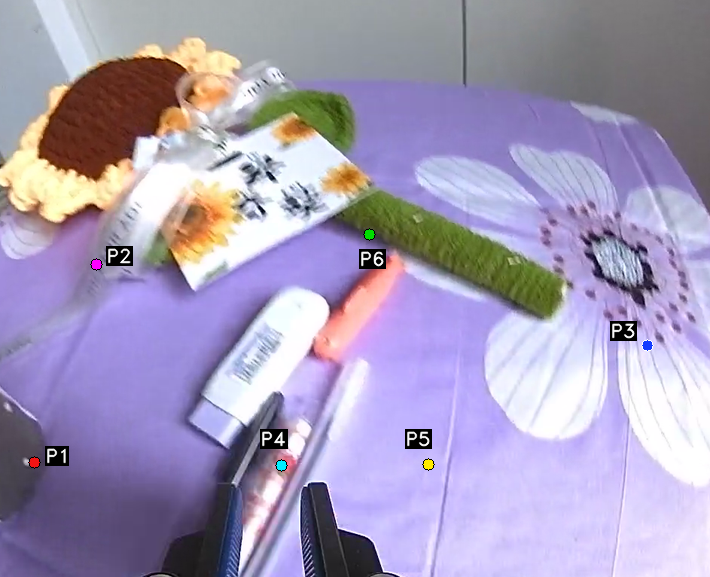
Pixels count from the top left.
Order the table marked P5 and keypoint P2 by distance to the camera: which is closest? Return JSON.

{"estimate": "table marked P5"}

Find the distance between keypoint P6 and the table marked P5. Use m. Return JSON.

{"estimate_m": 0.13}

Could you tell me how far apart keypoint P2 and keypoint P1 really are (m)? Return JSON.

{"estimate_m": 0.11}

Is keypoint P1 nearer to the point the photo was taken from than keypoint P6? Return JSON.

{"estimate": true}

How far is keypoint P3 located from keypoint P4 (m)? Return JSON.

{"estimate_m": 0.19}

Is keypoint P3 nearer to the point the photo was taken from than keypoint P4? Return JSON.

{"estimate": false}

